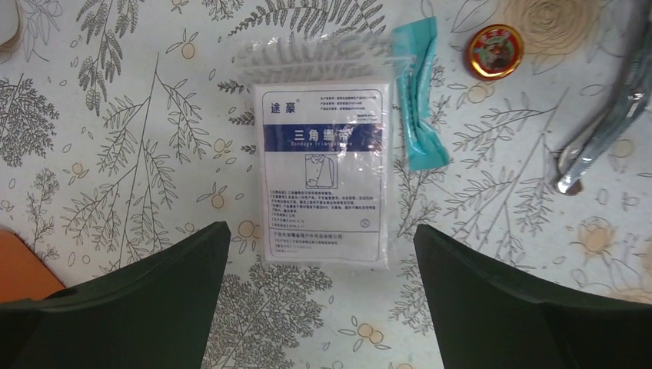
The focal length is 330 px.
gripper advance to level with the orange lid (centimeters):
7
the orange lid lateral side vs the fingertips:
right
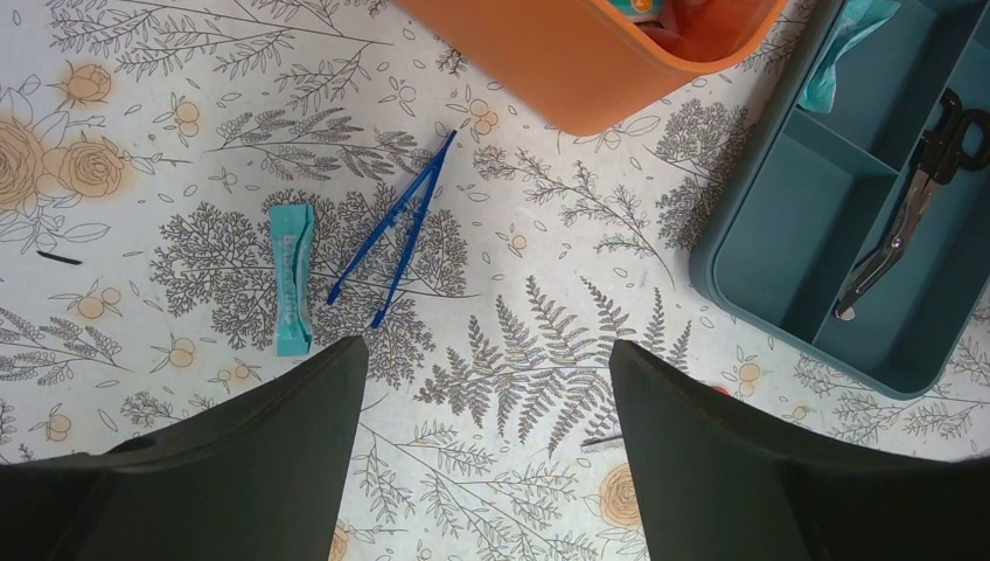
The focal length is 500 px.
gripper advance to level with the tray at [799, 222] (centimeters):
13
the teal packet at [290, 216] lateral side vs the fingertips:
left
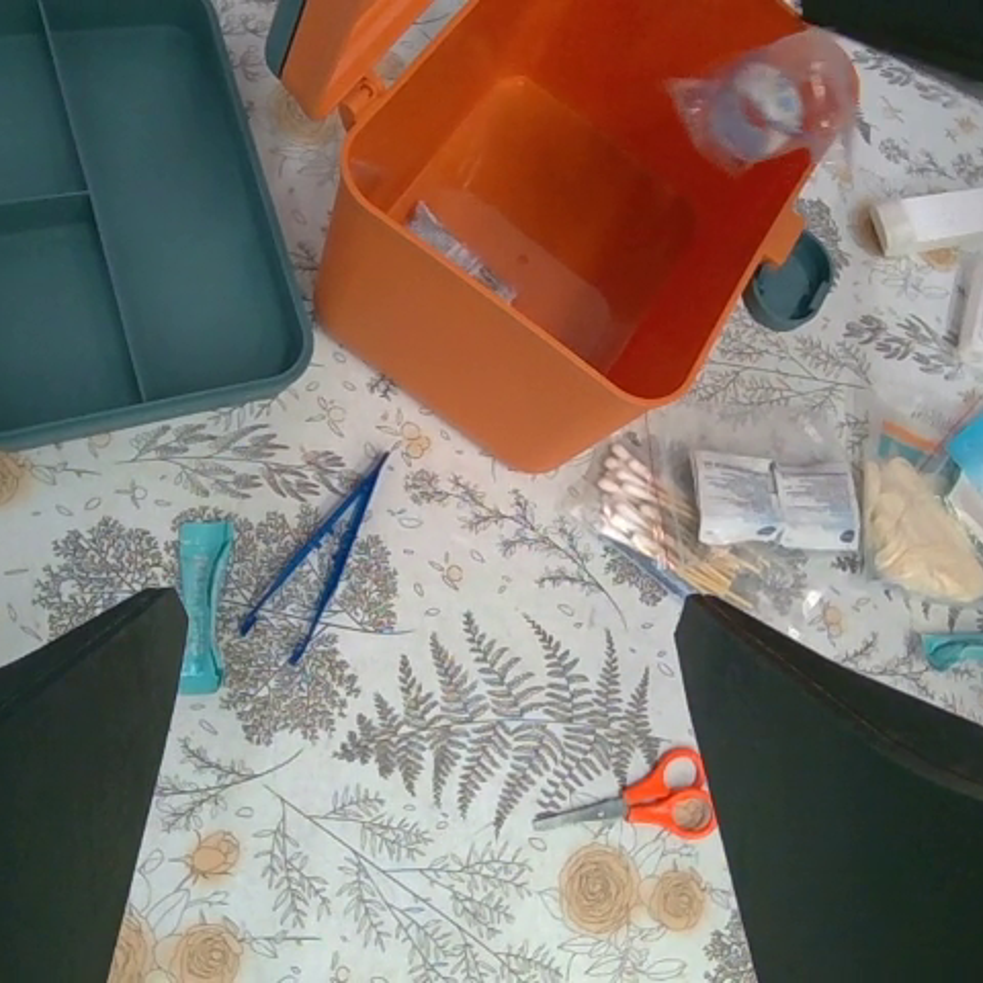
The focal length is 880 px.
gripper advance to level with the tray at [107, 306] (centimeters):
24
the orange rectangular plastic medicine kit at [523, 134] lateral side vs the fingertips:
right
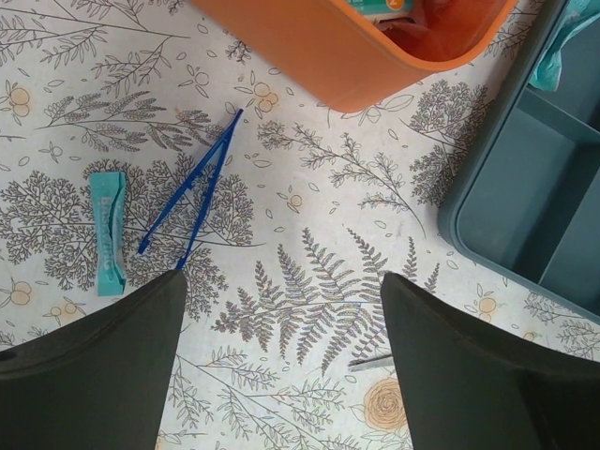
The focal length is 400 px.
gripper advance to level with the teal packet at [108, 182] (centimeters):
10
the tray at [562, 210] lateral side vs the fingertips:
right
